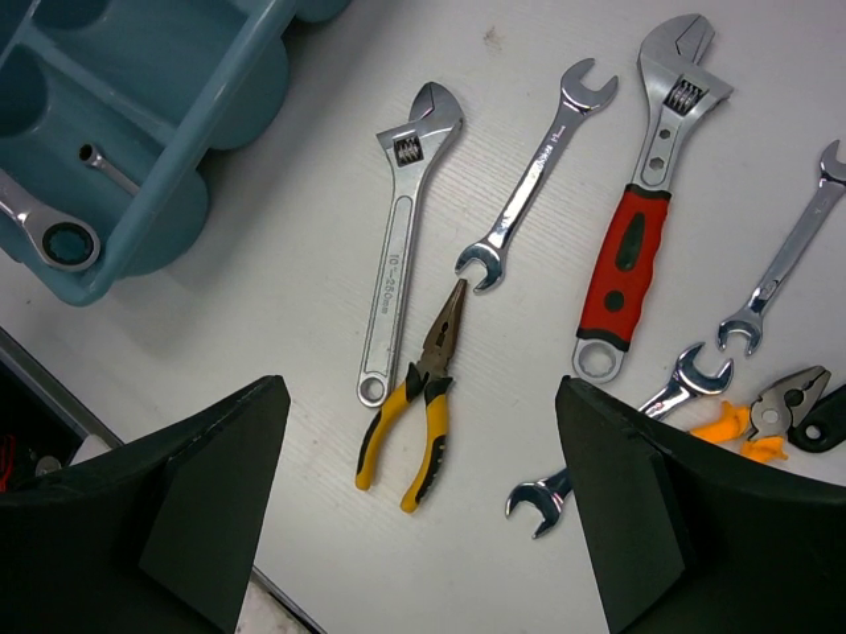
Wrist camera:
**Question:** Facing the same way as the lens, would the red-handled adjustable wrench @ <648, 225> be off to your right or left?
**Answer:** right

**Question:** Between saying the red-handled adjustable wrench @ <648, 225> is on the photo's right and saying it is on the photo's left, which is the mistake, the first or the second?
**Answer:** the second

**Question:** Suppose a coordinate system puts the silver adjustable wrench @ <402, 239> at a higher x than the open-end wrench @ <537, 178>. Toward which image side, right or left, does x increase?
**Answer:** left

